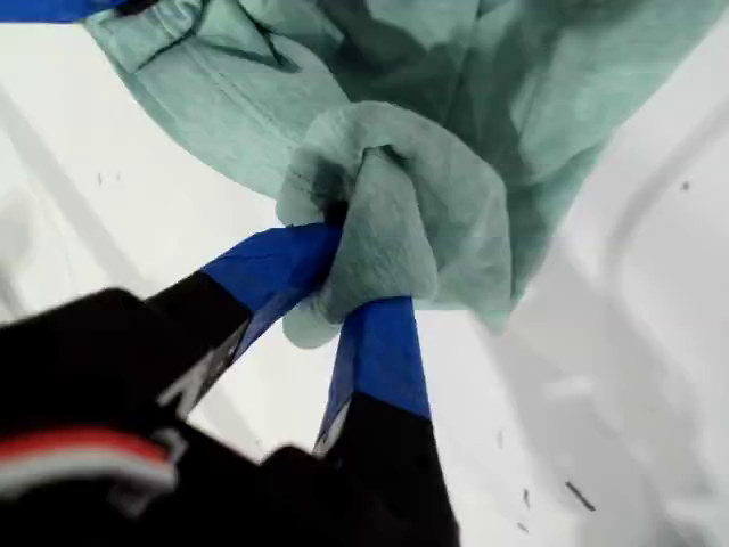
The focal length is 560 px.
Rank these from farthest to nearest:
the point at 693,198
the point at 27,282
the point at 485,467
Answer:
the point at 27,282 → the point at 485,467 → the point at 693,198

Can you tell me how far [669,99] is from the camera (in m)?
0.190

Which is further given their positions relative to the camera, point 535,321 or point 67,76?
point 67,76

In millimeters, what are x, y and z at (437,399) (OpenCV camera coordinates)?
(38, 61, 274)

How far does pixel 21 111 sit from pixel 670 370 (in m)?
0.434

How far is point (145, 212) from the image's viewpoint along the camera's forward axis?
364mm

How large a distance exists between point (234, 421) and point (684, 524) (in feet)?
0.810

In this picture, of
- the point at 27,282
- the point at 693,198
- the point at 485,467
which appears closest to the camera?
the point at 693,198

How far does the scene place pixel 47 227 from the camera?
1.451ft

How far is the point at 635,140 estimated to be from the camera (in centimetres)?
19.8

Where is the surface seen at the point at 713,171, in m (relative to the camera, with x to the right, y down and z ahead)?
(0.119, -0.035, 0.191)

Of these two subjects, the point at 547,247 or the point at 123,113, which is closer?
the point at 547,247

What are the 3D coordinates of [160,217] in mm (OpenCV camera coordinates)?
(-128, -36, 357)

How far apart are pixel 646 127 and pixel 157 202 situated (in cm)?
27.7

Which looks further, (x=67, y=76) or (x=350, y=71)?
(x=67, y=76)

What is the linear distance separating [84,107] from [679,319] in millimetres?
360

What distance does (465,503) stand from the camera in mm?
287

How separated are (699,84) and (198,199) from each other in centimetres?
25.8

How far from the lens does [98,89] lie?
1.170 ft

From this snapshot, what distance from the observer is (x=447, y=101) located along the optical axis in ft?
0.669

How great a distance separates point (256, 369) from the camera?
1.087ft

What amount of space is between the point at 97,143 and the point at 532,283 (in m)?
0.295

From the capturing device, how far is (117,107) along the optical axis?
1.148ft
